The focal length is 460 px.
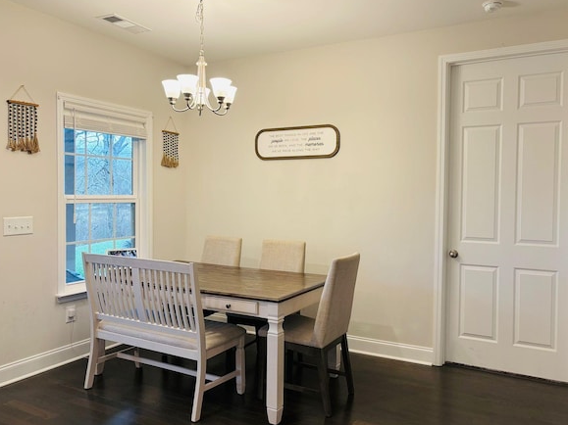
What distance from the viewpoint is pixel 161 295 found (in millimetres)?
2676

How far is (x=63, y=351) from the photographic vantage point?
11.4 feet

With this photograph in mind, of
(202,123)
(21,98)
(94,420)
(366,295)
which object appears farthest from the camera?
(202,123)

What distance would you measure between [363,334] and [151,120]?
8.65ft

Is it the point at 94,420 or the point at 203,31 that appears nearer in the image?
the point at 94,420

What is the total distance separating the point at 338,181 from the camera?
3.84 metres

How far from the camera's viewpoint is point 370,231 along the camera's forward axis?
3.71 meters

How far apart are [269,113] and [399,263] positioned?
1760 mm

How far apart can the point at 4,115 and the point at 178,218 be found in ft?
5.94

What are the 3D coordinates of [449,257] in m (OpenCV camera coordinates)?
(1.26, 0.34, 3.48)

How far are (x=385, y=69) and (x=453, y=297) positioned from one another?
6.10 feet

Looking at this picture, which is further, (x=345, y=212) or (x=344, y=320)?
(x=345, y=212)

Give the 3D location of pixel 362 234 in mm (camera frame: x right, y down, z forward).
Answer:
(642, 180, 3744)

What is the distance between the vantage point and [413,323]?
11.7 feet

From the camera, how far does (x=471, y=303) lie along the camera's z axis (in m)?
3.41

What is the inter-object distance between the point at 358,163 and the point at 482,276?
1.28m

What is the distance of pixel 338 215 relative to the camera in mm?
3842

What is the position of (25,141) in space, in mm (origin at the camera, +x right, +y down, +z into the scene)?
(-1763, -487, 3171)

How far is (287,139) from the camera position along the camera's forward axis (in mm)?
4058

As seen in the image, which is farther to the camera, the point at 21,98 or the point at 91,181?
the point at 91,181

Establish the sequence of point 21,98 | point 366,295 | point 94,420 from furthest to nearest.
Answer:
point 366,295 → point 21,98 → point 94,420

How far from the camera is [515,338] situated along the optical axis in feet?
10.7

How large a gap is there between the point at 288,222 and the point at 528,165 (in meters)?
1.94
